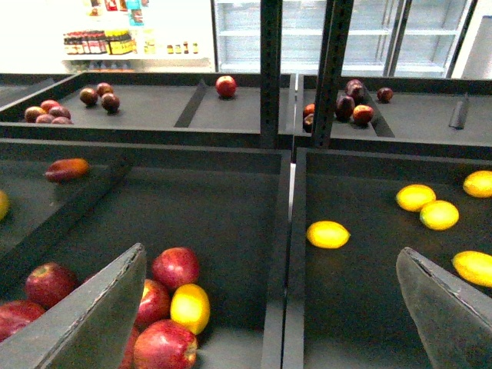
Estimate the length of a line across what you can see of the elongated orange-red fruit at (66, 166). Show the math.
Physical size ≈ 6.2 cm
Edge pixels: (66, 159), (68, 180)
Size in pixels = sqrt((68 - 66)^2 + (180 - 159)^2) = 21 px
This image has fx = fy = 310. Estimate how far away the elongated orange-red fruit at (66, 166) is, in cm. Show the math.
Distance from the camera = focal length * physical size / size in pixels = 310 * 6.2 / 21 = 91.5 cm
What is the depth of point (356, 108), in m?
1.237
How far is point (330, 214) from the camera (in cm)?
75.1
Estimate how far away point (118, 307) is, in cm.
8.1
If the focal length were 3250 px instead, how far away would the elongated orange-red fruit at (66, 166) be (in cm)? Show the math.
Distance from the camera = focal length * physical size / size in pixels = 3250 * 6.2 / 21 = 959.5 cm
